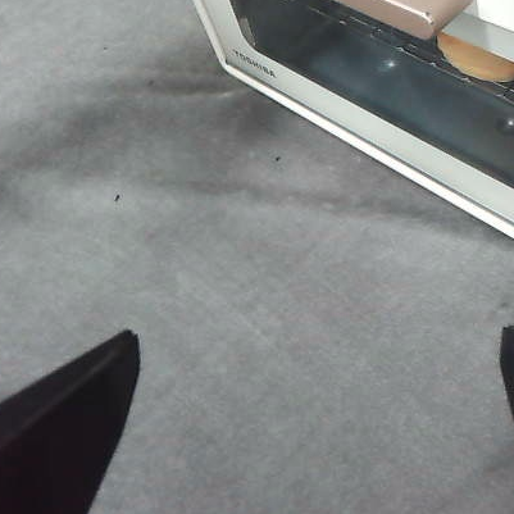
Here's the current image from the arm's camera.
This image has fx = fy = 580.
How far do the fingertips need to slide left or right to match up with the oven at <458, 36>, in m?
Right by 0.059 m.
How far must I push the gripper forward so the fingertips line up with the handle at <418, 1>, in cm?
~12.2 cm.
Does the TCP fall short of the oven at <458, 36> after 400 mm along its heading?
Nope.
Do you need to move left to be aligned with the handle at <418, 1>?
Nope.
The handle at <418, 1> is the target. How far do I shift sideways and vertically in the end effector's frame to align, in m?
Right by 0.036 m, up by 0.066 m.
